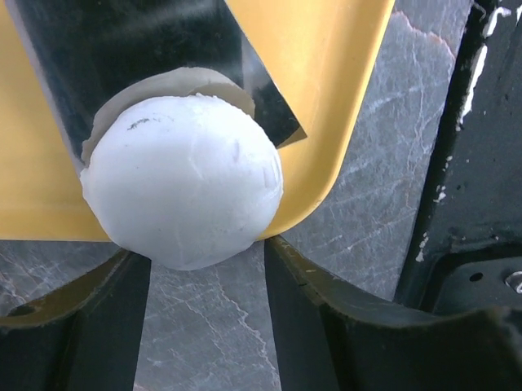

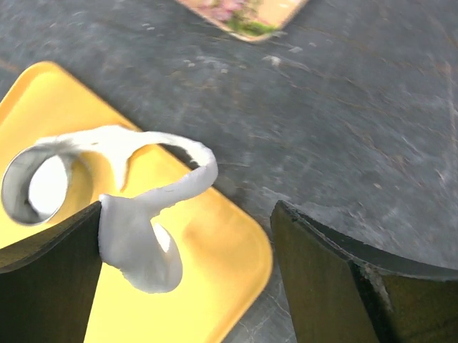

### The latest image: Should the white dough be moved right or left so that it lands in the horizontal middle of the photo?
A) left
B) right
B

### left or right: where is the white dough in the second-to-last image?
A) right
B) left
B

